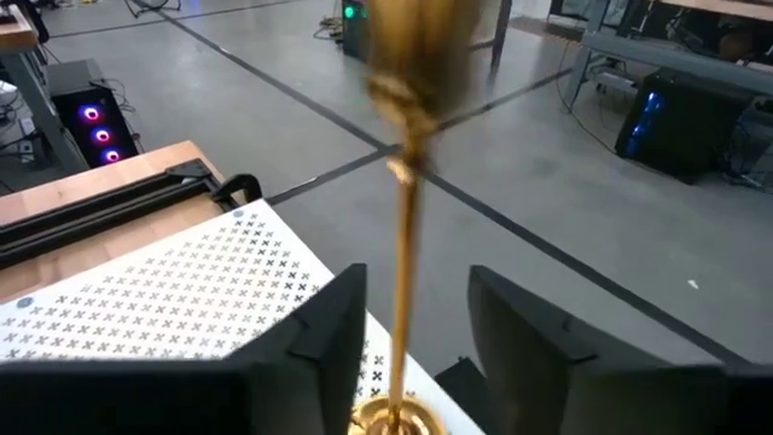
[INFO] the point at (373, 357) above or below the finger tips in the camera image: below
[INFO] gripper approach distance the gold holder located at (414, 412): 3.3 inches
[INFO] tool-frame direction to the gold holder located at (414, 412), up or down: down
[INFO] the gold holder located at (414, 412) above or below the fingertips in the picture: below
